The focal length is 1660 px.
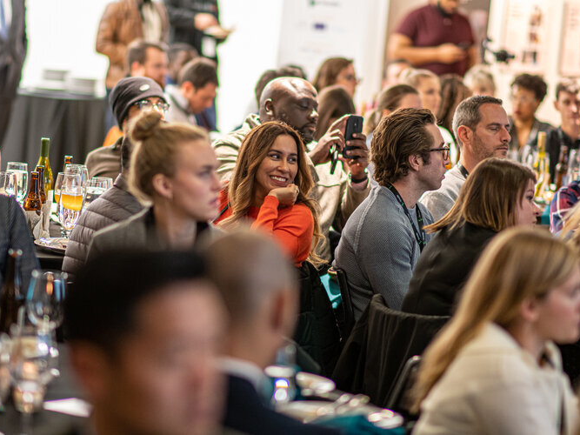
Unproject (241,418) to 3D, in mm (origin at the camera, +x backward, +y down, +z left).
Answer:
(-2839, 345, 84)

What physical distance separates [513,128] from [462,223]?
7.84m

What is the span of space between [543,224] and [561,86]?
3270mm

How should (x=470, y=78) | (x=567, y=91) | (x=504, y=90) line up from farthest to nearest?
(x=504, y=90)
(x=470, y=78)
(x=567, y=91)

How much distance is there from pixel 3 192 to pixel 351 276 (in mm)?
1571

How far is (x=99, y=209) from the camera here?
592 centimetres

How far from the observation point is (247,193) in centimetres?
664

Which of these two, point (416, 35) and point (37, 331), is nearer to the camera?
point (37, 331)

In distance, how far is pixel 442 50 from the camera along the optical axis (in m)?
16.8

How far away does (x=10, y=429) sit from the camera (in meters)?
3.13

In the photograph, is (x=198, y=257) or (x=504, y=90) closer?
(x=198, y=257)

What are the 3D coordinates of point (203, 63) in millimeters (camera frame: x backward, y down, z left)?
(-12812, -1195, 667)

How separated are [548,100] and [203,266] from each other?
17.9m

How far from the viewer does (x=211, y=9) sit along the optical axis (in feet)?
53.1

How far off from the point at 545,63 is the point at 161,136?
48.8ft

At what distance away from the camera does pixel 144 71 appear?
40.6 feet

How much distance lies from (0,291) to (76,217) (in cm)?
291

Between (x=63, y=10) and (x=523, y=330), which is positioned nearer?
(x=523, y=330)

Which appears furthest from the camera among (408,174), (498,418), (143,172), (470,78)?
(470,78)

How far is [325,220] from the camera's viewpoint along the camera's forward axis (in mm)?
8123

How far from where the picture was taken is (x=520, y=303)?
3.42 m

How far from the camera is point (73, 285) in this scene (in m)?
2.11

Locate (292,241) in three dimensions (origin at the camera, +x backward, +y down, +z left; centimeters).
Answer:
(-620, 9, -1)
